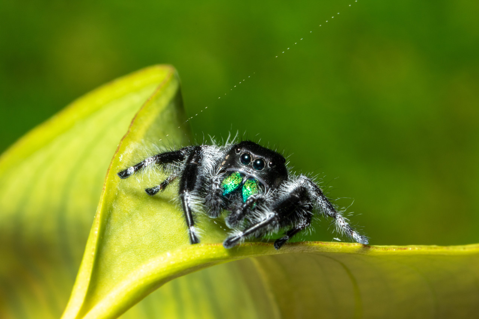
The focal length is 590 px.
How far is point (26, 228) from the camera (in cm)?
3.7
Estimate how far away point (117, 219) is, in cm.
3.1
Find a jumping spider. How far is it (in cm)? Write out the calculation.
Pixel: (244, 190)
Edges: (118, 173), (367, 238)
Size in pixels = sqrt((367 - 118)**2 + (238 - 173)**2) = 257 px
Physical size ~ 1.8 cm
Distance = focal length * physical size / size in pixels = 590 * 1.8 / 257 = 4.1 cm
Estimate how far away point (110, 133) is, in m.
0.04
